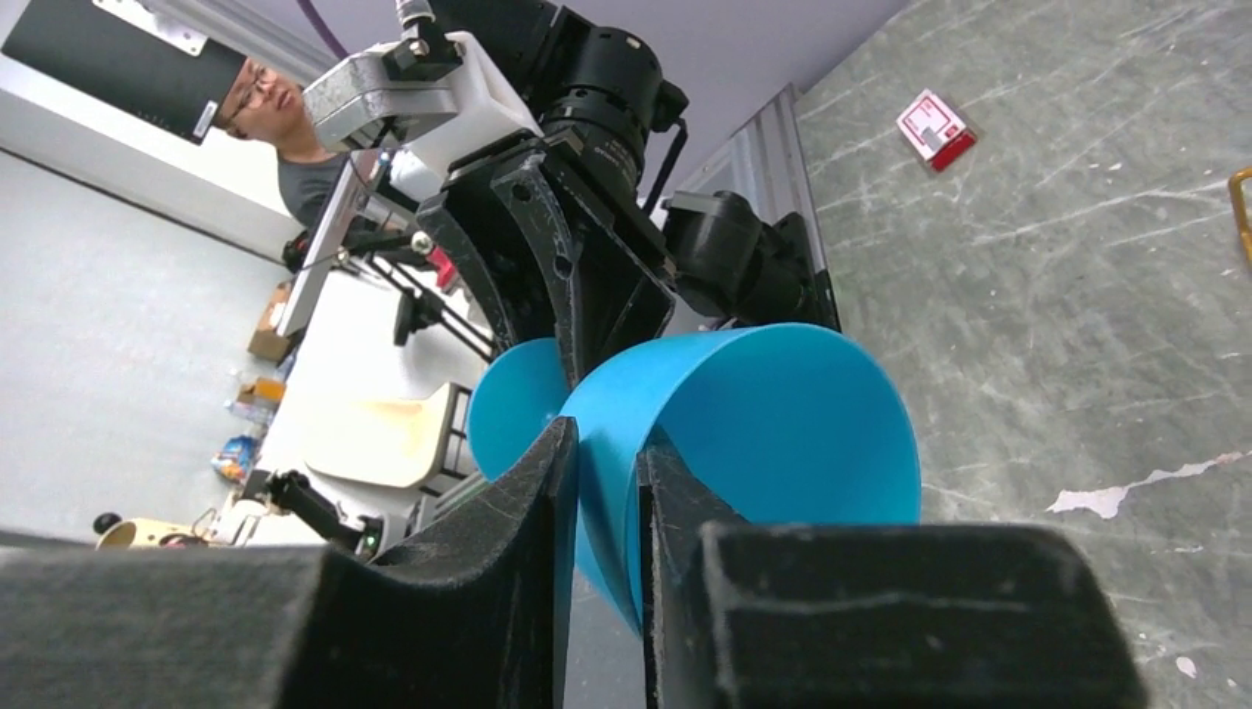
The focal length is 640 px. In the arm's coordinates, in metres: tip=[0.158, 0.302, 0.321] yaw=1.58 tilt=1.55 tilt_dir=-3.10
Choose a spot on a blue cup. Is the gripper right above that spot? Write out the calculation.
Blue cup: pixel (771, 399)
Where the gripper would land: (783, 505)
Offset right in the image ≈ 0.014 m
Offset up in the image ≈ 0.022 m
Image right, in the arm's axes = (cos(yaw), sin(yaw)) = (cos(1.58), sin(1.58)) = (-0.009, 1.000)
Image up, in the arm's axes = (-sin(yaw), cos(yaw)) = (-1.000, -0.009)
Move = offset right * image right + offset up * image up = 0.014 * (-0.009, 1.000) + 0.022 * (-1.000, -0.009) = (-0.022, 0.014) m
Target = tip + move = (0.158, 0.302) + (-0.022, 0.014) = (0.136, 0.316) m
Length of the move = sqrt((-0.022)^2 + 0.014^2) = 0.026 m
Lined up (within 0.02 m)? 0.026 >= 0.02, so no
